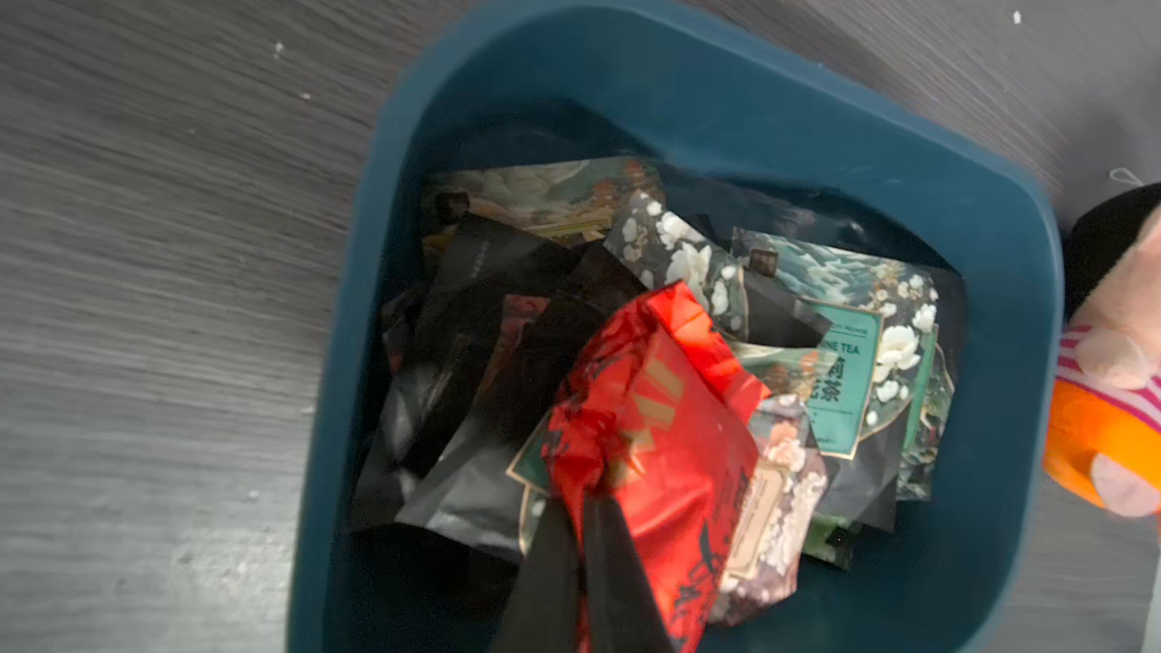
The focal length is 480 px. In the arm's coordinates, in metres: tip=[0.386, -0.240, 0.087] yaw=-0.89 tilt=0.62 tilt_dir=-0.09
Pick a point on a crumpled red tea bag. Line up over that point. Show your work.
Crumpled red tea bag: pixel (662, 423)
Going straight down, the gripper lands at: (539, 495)
Gap right in the image ≈ 0.015 m
Gap up in the image ≈ 0.021 m
Image right, in the arm's axes = (cos(yaw), sin(yaw)) = (cos(-0.89), sin(-0.89)) = (0.629, -0.777)
Image up, in the arm's axes = (-sin(yaw), cos(yaw)) = (0.777, 0.629)
Move = gap right × image right + gap up × image up = 0.015 × (0.629, -0.777) + 0.021 × (0.777, 0.629) = (0.026, 0.002) m
Target = tip + move = (0.386, -0.240) + (0.026, 0.002) = (0.412, -0.238) m
Distance to move = √(0.026² + 0.002²) = 0.026 m
Lined up before the move (within 0.02 m)? 0.026 ≥ 0.02, so no
